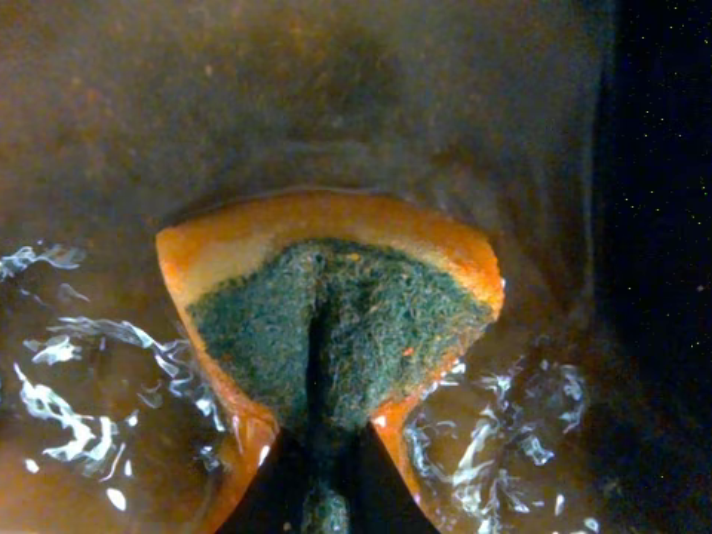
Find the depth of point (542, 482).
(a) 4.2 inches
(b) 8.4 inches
a
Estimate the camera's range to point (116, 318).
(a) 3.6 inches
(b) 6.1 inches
a
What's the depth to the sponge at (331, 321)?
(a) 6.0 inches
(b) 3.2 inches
b
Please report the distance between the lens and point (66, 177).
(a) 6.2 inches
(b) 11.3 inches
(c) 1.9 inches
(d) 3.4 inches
d
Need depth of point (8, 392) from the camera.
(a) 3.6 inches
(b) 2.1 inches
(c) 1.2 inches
a
